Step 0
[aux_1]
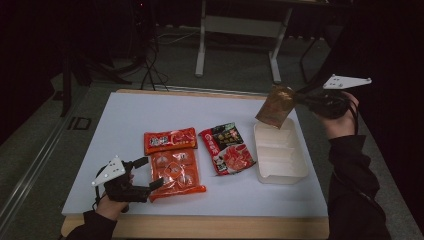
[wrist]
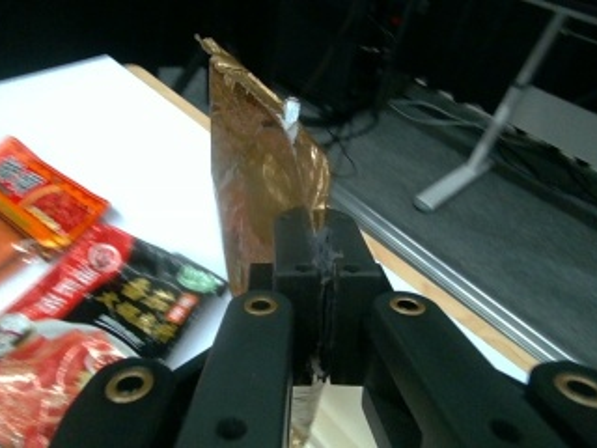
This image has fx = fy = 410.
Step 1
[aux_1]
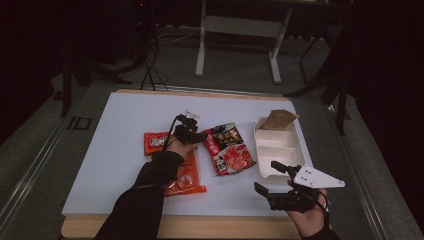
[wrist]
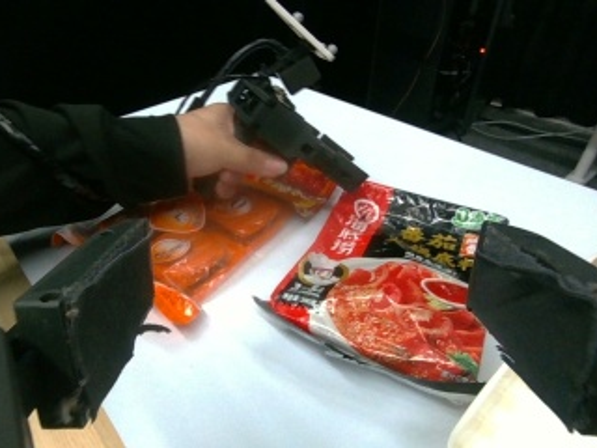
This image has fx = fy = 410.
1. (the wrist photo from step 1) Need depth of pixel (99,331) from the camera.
About 69 mm.
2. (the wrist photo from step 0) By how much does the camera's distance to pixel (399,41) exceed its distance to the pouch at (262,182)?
About 1354 mm.
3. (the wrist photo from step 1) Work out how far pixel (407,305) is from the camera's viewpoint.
About 273 mm.
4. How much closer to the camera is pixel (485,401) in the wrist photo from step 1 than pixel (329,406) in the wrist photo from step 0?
118 mm.
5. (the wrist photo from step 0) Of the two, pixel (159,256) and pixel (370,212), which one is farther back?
Pixel (370,212).
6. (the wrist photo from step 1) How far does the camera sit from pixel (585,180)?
About 1598 mm.
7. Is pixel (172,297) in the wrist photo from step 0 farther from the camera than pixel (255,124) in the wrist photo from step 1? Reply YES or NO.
YES.
